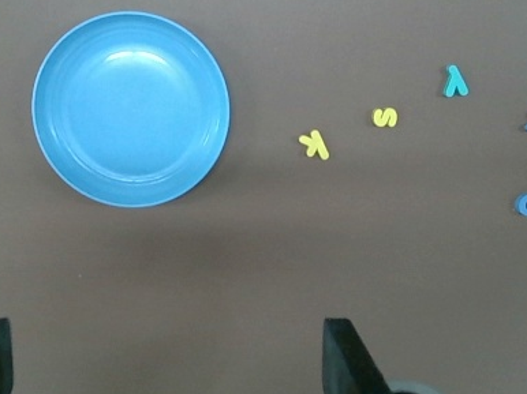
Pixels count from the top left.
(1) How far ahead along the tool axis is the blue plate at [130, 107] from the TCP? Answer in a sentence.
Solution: Measured along the approach axis, the fingertips are short of the blue plate at [130, 107] by 38.7 centimetres.
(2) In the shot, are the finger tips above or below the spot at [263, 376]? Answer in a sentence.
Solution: In the shot, the finger tips are above the spot at [263, 376].
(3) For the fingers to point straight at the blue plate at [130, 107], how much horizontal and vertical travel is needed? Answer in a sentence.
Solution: Pointing the fingers straight at the blue plate at [130, 107] calls for a shift of 6.4 centimetres left and 5.2 centimetres up.
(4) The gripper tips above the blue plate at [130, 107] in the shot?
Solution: No.
